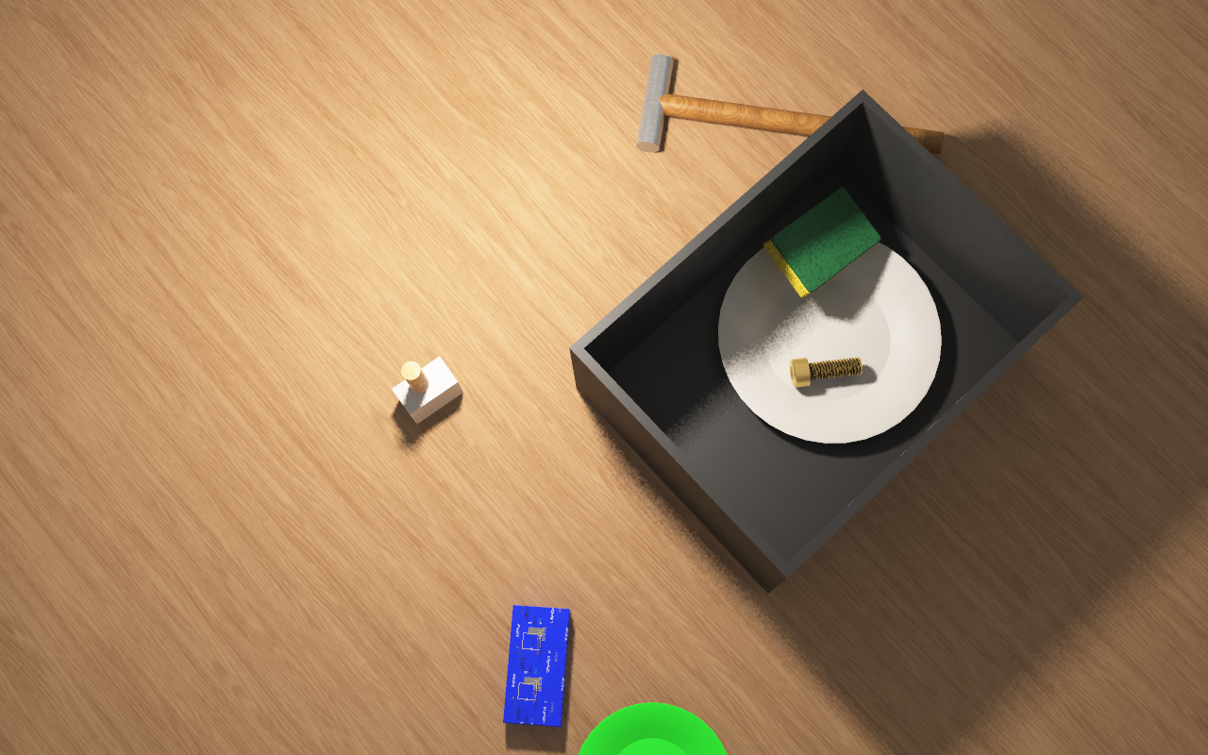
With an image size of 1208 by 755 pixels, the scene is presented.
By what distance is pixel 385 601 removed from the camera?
136.3 cm

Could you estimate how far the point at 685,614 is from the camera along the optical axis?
53.30 inches

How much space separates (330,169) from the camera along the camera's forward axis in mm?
1484

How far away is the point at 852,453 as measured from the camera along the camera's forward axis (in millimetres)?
1389

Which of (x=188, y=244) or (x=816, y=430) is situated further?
(x=188, y=244)

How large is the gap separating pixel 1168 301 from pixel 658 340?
1.850 ft

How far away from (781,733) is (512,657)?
0.937 feet

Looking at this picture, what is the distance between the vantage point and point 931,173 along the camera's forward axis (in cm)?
129.7

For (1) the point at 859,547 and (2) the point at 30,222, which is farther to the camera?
(2) the point at 30,222

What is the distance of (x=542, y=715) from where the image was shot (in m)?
1.31

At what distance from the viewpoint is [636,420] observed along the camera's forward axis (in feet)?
4.06

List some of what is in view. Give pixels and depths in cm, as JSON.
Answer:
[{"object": "block", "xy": [434, 394], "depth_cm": 136.8}, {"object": "sponge", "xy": [822, 242], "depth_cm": 137.8}]

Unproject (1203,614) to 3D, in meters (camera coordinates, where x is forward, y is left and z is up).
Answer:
(1.343, -0.622, -0.246)

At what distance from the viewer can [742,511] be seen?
4.514 ft

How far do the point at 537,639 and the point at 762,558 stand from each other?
0.851ft

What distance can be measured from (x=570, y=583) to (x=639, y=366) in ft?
0.81

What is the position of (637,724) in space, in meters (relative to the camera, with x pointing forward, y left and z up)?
(1.317, -0.034, -0.353)
